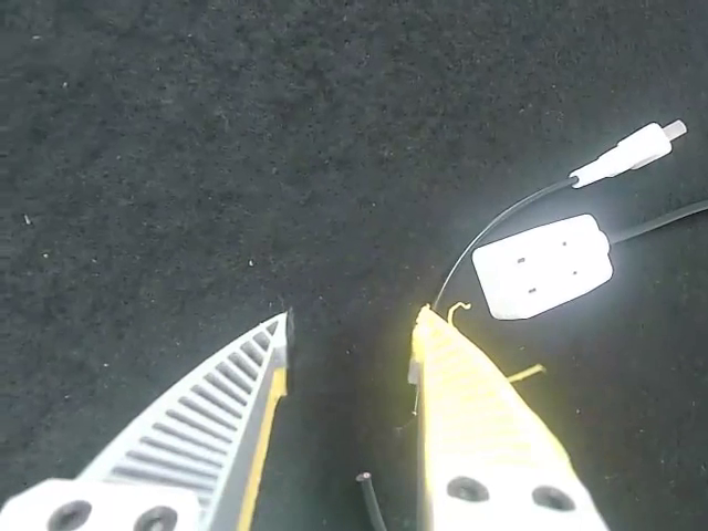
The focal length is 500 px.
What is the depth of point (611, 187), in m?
0.22
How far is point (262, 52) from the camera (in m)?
0.19
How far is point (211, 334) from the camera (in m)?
0.17
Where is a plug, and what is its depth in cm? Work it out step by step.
Pixel: (645, 146)
Opposite edges: (575, 182), (685, 125)
Apparent span = √((685 - 575)² + (182 - 125)²) = 124 px
Physical span ≈ 5.1 cm
Depth = focal length × physical span / apparent span = 500 × 5.1 / 124 = 20.6 cm
